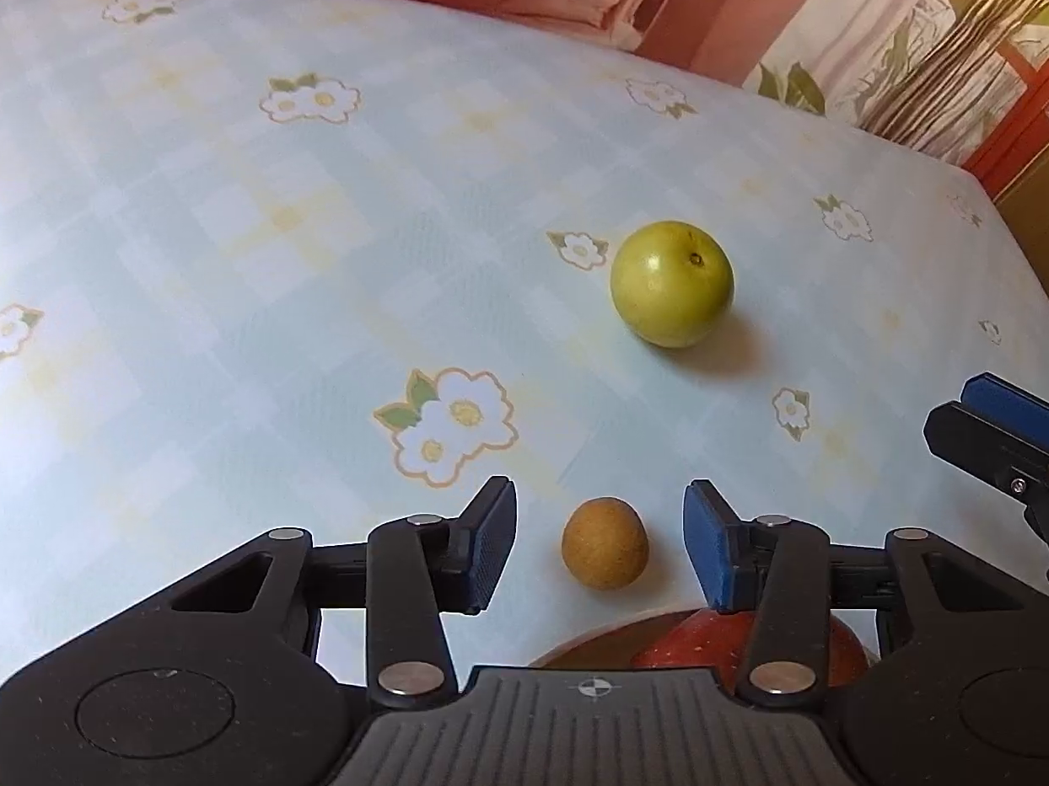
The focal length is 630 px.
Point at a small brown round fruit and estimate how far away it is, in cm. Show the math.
Pixel: (606, 547)
Edge pixels: (562, 543), (648, 543)
Size in pixels = 648 - 562 = 86 px
Actual size ≈ 2.6 cm
Distance = focal length * actual size / size in pixels = 630 * 2.6 / 86 = 19.0 cm
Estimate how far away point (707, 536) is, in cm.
12.0
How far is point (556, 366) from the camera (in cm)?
22.8
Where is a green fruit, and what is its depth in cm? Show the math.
Pixel: (672, 280)
Edge pixels: (626, 238), (714, 325)
Size in pixels = sqrt((714 - 626)^2 + (325 - 238)^2) = 124 px
Actual size ≈ 4.5 cm
Distance = focal length * actual size / size in pixels = 630 * 4.5 / 124 = 22.9 cm
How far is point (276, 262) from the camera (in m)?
0.202
